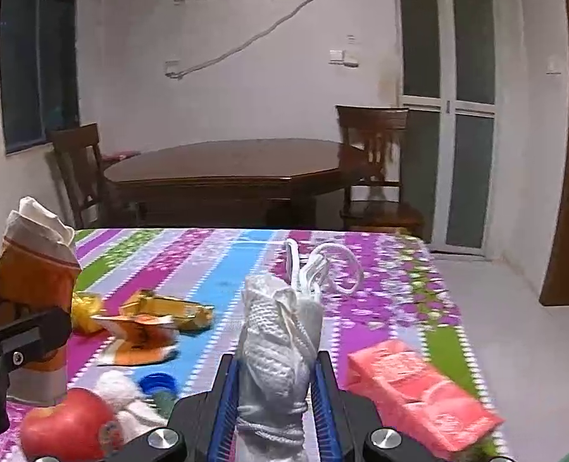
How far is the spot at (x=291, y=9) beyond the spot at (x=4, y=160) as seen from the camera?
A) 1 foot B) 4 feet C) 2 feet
C
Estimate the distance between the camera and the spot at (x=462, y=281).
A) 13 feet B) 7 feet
B
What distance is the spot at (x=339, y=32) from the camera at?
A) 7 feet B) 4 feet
A
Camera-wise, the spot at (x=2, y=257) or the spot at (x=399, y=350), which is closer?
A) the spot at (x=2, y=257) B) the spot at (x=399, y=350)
A
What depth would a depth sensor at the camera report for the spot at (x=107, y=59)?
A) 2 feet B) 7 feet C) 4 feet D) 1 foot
B
